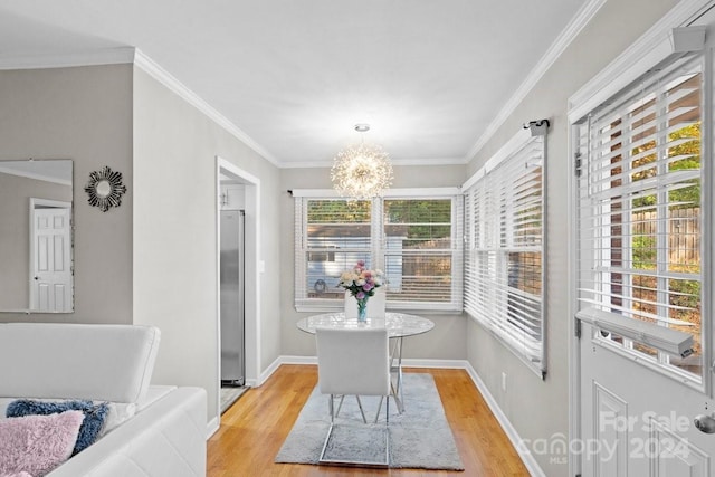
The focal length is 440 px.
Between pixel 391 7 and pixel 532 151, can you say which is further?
pixel 532 151

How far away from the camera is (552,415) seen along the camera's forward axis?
93.7 inches

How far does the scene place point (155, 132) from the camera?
264 centimetres

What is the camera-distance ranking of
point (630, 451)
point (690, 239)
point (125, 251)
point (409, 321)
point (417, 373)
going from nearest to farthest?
point (690, 239), point (630, 451), point (125, 251), point (409, 321), point (417, 373)

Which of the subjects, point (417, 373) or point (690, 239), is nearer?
point (690, 239)

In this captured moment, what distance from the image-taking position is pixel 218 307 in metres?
3.51

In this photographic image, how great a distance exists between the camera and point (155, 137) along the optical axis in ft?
8.67

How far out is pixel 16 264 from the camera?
2.47 meters

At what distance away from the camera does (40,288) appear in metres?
2.47

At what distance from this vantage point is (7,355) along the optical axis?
2.15 m

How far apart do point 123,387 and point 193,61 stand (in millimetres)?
1776

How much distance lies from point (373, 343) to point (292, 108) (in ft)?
6.03

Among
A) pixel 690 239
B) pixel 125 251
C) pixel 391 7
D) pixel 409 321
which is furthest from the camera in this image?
pixel 409 321

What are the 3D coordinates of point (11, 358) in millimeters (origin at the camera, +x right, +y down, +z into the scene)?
(-1703, 589, 2148)

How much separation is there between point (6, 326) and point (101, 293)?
443 mm

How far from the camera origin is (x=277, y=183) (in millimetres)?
5305

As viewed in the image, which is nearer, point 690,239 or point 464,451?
point 690,239

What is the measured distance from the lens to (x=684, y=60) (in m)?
1.32

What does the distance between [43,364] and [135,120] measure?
135 cm

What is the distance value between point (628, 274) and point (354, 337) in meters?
1.66

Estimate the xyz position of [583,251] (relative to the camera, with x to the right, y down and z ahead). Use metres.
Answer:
(1.04, 0.06, 2.00)

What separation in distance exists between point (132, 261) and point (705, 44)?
260 cm

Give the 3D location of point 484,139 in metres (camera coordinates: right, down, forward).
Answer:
(1.18, -0.93, 4.07)
